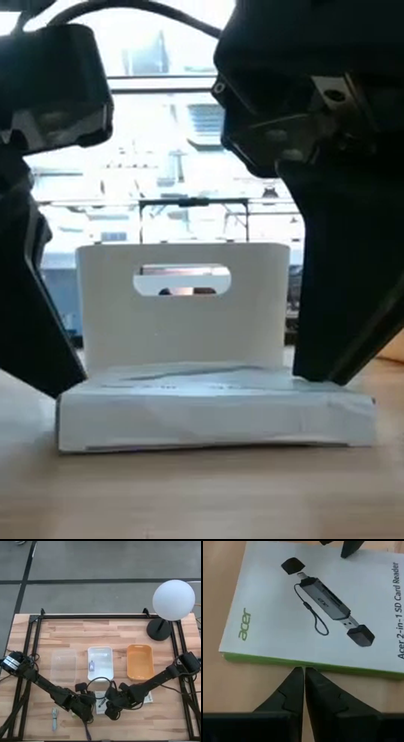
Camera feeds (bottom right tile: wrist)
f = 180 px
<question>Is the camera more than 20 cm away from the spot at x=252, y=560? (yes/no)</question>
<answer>No.</answer>
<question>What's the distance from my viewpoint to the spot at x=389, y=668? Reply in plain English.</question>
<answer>Somewhere near 10.5 cm.</answer>
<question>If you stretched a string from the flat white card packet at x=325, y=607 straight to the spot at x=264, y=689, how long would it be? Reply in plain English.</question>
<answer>Somewhere around 6.3 cm.</answer>
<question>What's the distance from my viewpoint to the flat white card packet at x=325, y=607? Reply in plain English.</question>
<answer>It's 11.2 cm away.</answer>
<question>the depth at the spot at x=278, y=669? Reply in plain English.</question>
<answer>Around 11.6 cm.</answer>
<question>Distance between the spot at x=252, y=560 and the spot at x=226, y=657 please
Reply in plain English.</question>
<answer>Looks like 6.5 cm.</answer>
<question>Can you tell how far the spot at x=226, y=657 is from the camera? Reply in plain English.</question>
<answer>About 10.6 cm from the camera.</answer>
